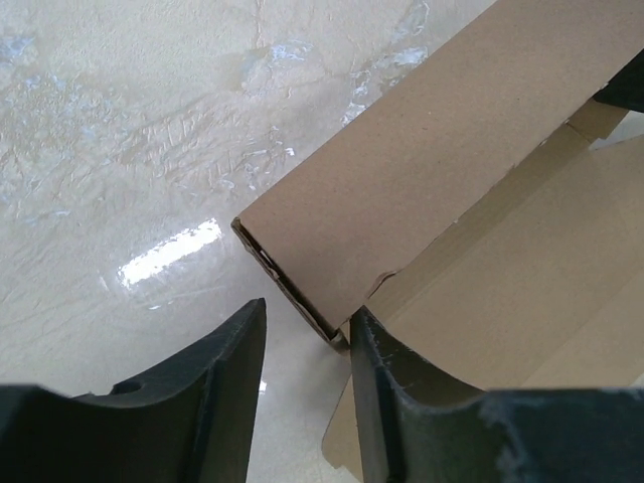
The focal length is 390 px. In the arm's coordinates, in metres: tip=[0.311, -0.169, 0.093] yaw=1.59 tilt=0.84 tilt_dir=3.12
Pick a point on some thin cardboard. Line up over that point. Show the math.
Thin cardboard: pixel (356, 211)
Where the gripper would land: (306, 309)
Offset right in the picture ≈ 0.016 m
Offset up in the picture ≈ 0.035 m
Picture right, in the arm's axes = (cos(yaw), sin(yaw)) = (cos(1.59), sin(1.59)) = (-0.019, 1.000)
Picture up, in the arm's axes = (-sin(yaw), cos(yaw)) = (-1.000, -0.019)
Move = offset right * picture right + offset up * picture up = 0.016 * (-0.019, 1.000) + 0.035 * (-1.000, -0.019) = (-0.035, 0.015) m
Goal = tip + move = (0.311, -0.169) + (-0.035, 0.015) = (0.276, -0.154) m
Length of the move = sqrt((-0.035)^2 + 0.015^2) = 0.038 m
Lined up before moving (within 0.02 m)? 0.038 >= 0.02, so no
